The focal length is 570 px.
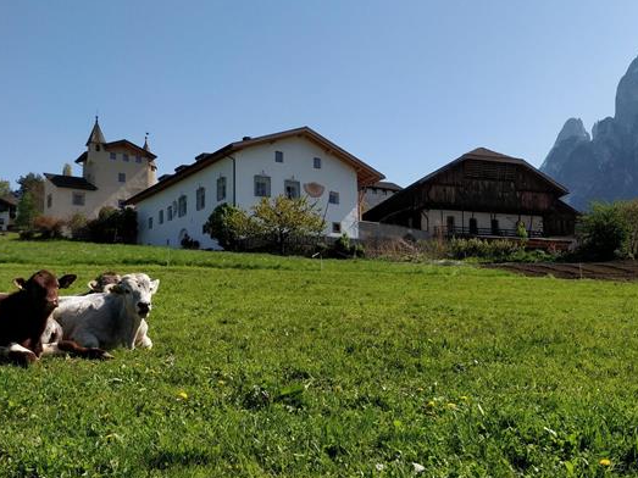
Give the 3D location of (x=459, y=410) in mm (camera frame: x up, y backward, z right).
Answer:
(-1694, -5588, 1386)

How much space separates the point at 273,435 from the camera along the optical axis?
4.85 metres

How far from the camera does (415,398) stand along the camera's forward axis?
607 cm

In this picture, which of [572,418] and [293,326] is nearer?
[572,418]

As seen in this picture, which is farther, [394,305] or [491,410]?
[394,305]

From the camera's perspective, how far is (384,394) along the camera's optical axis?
6177mm

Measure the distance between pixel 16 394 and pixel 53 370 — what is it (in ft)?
3.64

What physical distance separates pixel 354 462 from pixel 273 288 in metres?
12.8

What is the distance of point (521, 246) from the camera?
48289 mm

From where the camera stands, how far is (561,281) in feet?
74.3

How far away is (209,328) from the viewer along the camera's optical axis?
10.1 meters

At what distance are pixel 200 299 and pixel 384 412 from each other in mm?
9282

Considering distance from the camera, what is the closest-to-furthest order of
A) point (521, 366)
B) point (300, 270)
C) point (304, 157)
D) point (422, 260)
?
point (521, 366) → point (300, 270) → point (422, 260) → point (304, 157)

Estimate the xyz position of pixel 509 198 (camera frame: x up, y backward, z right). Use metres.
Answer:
(4.39, -61.09, 20.48)

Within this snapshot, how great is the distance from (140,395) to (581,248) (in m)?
42.0

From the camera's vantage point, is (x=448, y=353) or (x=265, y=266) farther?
(x=265, y=266)

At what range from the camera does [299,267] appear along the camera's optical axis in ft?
87.6

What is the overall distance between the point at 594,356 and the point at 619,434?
3.65 meters

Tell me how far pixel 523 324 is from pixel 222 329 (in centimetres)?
556

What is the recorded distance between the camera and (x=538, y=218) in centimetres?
6272

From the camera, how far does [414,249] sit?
41.2 metres

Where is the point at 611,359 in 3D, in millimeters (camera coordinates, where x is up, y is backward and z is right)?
(-1741, -8127, 4241)

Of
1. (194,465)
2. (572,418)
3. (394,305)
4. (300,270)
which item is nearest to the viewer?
(194,465)
